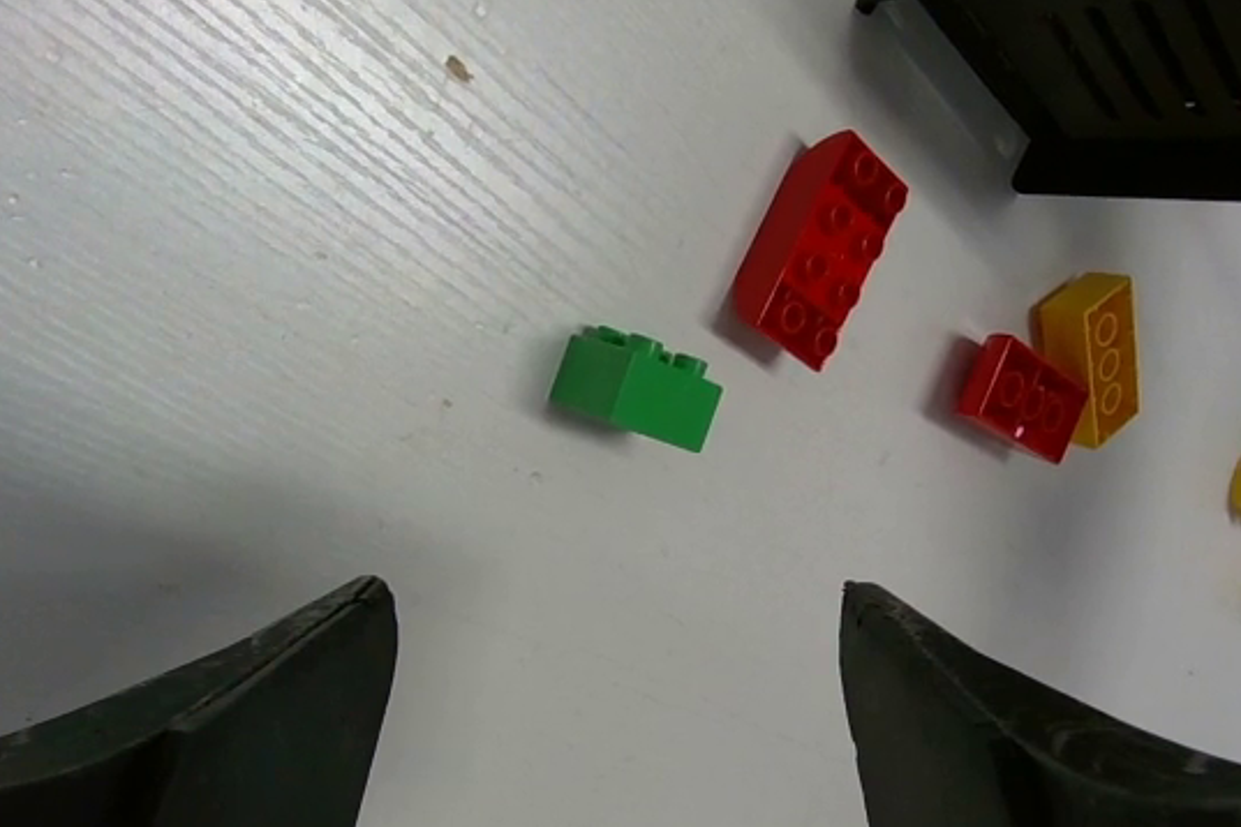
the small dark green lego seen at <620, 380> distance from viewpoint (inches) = 8.9
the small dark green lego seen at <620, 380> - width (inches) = 0.9
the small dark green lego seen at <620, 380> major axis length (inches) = 1.7
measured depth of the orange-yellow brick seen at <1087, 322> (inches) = 13.6
